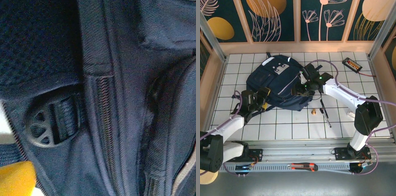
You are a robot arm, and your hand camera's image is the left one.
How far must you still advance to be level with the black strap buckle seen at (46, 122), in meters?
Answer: 0.017 meters
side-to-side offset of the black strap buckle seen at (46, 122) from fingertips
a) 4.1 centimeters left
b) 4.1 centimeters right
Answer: a
